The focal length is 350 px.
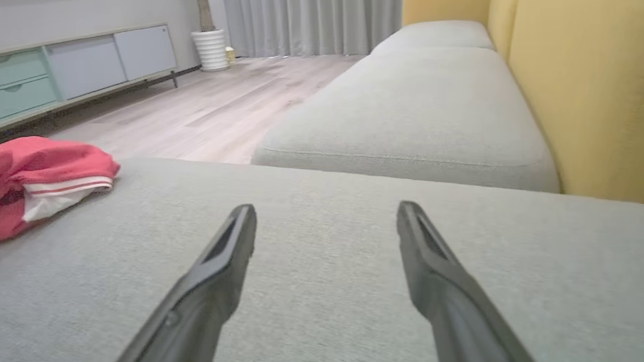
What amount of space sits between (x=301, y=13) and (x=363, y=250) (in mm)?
3995

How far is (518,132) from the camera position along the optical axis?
0.632m

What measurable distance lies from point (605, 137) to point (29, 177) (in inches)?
29.21

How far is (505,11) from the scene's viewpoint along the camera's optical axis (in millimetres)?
1487

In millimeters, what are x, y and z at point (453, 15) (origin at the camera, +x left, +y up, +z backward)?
(-953, 1202, -2532)

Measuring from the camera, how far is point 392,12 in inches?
139.02

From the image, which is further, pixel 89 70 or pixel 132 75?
pixel 132 75

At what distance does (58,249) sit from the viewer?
36.2 centimetres

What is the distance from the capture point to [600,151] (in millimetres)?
489

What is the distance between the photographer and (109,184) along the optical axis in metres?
0.480

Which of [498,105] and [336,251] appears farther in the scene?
[498,105]

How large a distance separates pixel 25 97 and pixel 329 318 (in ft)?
7.823

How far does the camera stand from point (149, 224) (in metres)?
0.389

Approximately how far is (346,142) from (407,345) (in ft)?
1.515

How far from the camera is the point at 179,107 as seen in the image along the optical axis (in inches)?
93.83

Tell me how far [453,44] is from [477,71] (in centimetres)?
64.2

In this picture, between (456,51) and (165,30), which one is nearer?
(456,51)

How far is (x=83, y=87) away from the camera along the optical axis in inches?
86.29

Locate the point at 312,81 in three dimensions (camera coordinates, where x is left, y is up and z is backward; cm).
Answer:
(7.4, 78.8, -278.0)

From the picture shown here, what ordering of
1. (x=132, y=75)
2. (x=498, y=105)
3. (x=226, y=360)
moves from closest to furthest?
(x=226, y=360)
(x=498, y=105)
(x=132, y=75)

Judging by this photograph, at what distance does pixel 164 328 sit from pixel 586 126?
0.637 m

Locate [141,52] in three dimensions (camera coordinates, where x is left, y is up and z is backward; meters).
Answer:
(1.327, 0.946, -2.559)

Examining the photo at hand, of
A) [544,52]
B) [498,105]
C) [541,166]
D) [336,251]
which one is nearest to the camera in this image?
[336,251]
